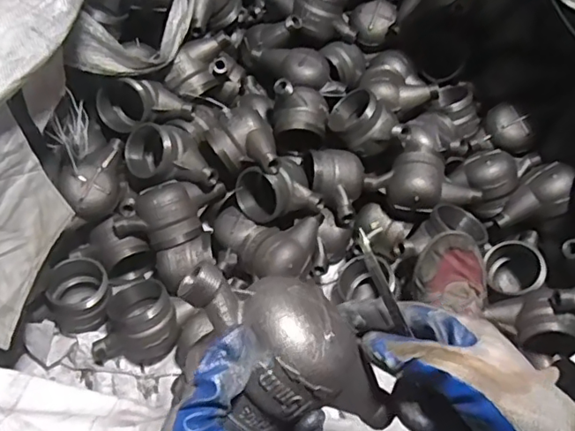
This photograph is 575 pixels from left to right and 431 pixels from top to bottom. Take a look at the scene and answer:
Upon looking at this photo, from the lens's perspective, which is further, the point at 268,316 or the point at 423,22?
the point at 423,22

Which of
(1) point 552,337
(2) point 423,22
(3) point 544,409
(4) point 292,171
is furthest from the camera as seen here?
(2) point 423,22

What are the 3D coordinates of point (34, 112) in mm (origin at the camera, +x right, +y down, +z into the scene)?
(-273, -111, 575)

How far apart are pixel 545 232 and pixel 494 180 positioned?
100 mm

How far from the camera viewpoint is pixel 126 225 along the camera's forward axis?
720 mm

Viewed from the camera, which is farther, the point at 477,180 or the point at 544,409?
the point at 477,180

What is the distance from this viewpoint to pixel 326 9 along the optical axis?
829 mm

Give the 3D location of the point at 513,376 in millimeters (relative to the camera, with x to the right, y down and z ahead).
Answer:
(121, 86, 284)

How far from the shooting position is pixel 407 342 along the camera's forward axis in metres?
0.310

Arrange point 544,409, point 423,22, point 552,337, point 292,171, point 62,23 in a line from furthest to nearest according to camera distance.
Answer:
point 423,22 → point 292,171 → point 552,337 → point 62,23 → point 544,409

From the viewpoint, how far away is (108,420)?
539 mm

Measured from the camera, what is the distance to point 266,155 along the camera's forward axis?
0.694 m

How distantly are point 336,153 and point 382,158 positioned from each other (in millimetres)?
75

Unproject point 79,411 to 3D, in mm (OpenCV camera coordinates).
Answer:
(-218, 205, 558)

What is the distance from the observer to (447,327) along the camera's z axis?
1.081 ft

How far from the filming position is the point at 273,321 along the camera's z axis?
11.42 inches

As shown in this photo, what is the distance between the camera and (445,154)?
0.763 m

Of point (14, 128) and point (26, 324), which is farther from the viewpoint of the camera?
point (26, 324)

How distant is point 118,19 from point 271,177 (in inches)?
13.74

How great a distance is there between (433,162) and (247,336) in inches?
20.83

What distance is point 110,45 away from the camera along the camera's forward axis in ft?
2.323

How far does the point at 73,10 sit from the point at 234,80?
366mm
